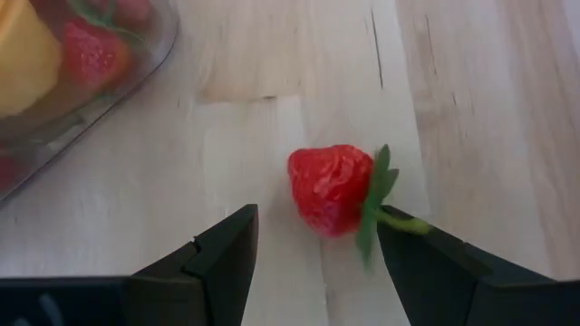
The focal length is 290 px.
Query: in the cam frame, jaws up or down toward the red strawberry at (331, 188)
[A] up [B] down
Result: A
